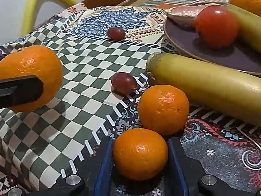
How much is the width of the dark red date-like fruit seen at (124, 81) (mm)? 21
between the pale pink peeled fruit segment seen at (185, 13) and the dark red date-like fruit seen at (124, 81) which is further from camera pale pink peeled fruit segment
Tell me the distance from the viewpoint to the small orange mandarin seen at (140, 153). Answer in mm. 104
